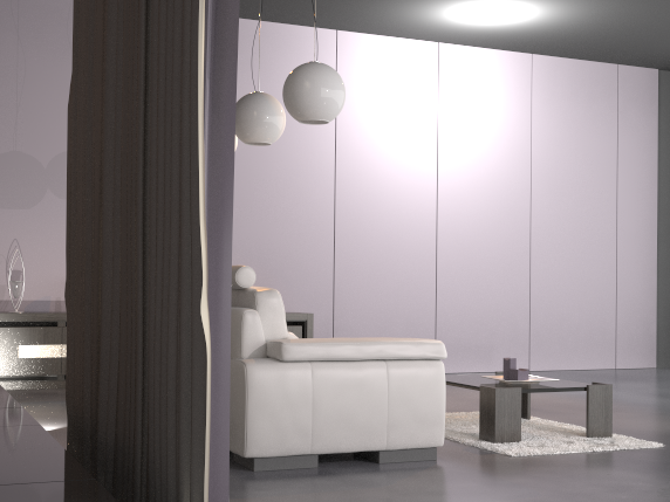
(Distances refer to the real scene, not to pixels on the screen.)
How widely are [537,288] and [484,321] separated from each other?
2.14 feet

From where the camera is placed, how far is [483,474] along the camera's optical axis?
423 cm

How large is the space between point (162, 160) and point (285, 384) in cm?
194

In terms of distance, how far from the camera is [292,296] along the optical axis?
8796mm

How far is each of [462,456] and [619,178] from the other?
6.13m

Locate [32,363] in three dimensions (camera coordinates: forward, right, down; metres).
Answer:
(7.56, -2.19, 0.82)

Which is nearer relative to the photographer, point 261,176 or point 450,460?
point 450,460

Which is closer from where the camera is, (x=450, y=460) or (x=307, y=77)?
(x=450, y=460)

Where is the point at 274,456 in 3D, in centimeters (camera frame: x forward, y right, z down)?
(427, -25, 85)

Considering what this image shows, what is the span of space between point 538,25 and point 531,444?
478cm

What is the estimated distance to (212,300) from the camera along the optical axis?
261 centimetres

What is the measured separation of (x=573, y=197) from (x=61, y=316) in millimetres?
4961

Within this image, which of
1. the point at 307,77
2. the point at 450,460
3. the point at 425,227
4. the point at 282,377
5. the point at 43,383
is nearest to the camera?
the point at 282,377

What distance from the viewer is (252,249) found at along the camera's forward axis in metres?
8.68

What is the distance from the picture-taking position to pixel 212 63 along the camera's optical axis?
8.62 ft

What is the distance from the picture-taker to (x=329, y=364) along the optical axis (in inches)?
172

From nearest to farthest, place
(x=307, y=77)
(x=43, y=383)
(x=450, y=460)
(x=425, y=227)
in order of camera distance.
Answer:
1. (x=450, y=460)
2. (x=307, y=77)
3. (x=43, y=383)
4. (x=425, y=227)

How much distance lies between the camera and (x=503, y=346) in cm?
958

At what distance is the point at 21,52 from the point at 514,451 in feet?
17.0

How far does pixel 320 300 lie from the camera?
29.2 ft

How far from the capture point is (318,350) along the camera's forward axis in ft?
14.2

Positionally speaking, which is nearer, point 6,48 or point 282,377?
point 282,377

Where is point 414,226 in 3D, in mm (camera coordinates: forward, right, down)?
(9267, 709, -219)
